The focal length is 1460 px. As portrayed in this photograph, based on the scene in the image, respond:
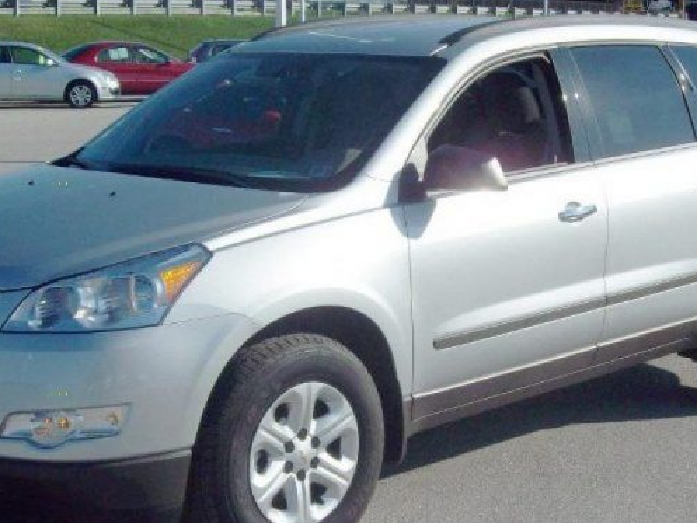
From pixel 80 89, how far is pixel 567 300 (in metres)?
29.4

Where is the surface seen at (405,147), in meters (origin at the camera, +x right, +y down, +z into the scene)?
(0.22, -0.42, 5.49)

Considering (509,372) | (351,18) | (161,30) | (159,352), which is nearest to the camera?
(159,352)

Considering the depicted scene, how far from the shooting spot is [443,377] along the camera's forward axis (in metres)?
5.50

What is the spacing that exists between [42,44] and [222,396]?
5373 centimetres

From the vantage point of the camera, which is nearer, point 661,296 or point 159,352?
point 159,352

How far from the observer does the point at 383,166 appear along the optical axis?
539cm

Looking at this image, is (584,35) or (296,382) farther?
(584,35)

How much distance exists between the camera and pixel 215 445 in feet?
15.4

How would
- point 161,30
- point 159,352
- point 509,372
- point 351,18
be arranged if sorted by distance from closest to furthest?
point 159,352 < point 509,372 < point 351,18 < point 161,30

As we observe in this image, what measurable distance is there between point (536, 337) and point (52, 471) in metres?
2.18

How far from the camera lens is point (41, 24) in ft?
193

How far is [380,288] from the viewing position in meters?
5.18

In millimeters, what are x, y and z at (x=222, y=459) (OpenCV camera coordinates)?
(-408, 639, 4688)

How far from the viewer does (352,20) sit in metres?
6.76

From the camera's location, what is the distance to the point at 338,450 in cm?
512

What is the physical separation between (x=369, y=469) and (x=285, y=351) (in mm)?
613

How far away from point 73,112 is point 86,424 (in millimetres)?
28126

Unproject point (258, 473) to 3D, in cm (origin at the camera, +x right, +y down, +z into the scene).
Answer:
(-30, 71, 488)

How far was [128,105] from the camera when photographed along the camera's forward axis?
3588 centimetres

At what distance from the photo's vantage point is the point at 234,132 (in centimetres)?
590

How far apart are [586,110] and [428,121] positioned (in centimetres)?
98

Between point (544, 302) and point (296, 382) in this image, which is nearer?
point (296, 382)
